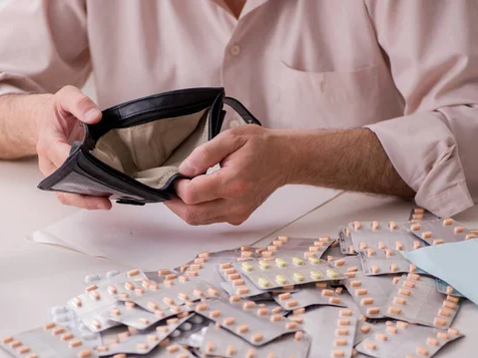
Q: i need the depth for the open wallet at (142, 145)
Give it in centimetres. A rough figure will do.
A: 116 cm.
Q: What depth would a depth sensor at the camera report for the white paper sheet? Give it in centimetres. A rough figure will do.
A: 114 cm.
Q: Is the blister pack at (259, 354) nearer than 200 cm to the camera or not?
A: Yes.
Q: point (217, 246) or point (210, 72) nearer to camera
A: Point (217, 246).
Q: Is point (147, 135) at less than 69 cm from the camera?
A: No.
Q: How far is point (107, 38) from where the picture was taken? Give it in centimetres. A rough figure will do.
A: 137 cm.
